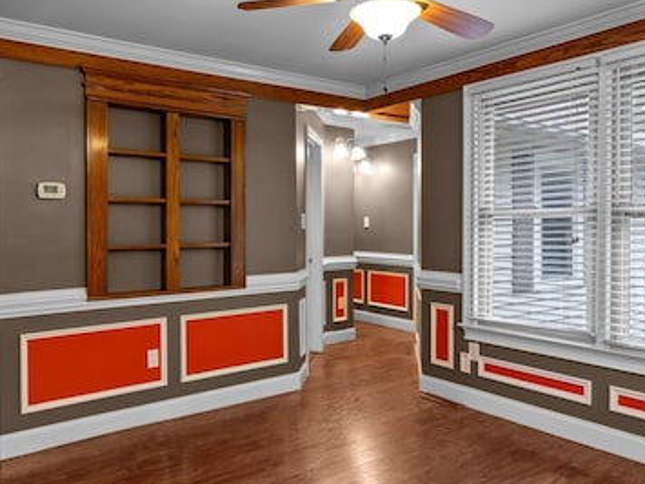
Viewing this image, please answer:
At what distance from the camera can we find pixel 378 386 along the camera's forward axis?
4.87m

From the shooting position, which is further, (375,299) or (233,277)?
(375,299)

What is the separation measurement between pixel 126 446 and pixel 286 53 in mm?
2732

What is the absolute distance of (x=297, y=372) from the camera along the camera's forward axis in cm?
478

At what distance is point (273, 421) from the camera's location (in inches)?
157

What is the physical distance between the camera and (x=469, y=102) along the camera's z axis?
14.1 ft

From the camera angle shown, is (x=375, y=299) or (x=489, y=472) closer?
(x=489, y=472)

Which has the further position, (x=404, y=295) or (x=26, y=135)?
(x=404, y=295)

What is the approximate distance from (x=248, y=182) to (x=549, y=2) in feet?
7.46

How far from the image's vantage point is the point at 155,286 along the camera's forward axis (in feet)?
13.3

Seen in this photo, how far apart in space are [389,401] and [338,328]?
2277 millimetres

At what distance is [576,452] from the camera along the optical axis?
3.52 meters

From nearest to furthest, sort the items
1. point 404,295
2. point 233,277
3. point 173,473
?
point 173,473 → point 233,277 → point 404,295

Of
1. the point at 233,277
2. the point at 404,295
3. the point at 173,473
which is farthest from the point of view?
the point at 404,295

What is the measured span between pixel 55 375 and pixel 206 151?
1832 millimetres

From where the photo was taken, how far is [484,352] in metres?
4.24

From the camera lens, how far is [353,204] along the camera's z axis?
7380 millimetres

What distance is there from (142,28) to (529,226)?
9.00 ft

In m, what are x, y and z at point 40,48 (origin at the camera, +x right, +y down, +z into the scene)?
(-1.67, -1.14, 3.47)

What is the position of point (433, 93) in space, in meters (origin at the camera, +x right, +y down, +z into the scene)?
(0.83, -1.11, 4.56)

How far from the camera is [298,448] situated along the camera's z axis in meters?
3.50

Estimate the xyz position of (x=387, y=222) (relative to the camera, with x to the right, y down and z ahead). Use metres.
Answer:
(0.81, -0.23, 7.49)

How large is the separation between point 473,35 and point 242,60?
1.97 metres
